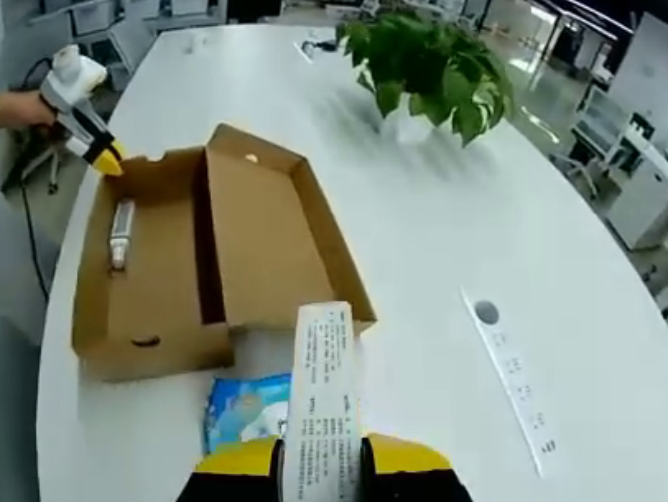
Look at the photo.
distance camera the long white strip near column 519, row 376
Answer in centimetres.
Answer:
It's roughly 39.3 cm from the lens.
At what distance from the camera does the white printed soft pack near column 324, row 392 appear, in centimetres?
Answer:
The camera is 11.8 cm from the white printed soft pack near column 324, row 392.
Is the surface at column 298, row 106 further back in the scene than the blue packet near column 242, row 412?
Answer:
Yep
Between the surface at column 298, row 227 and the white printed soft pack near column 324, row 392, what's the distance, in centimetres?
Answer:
roughly 35.9 cm
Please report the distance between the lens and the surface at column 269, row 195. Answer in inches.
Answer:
The surface at column 269, row 195 sits about 18.6 in away.
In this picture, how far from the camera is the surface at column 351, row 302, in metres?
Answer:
Approximately 0.395 m.
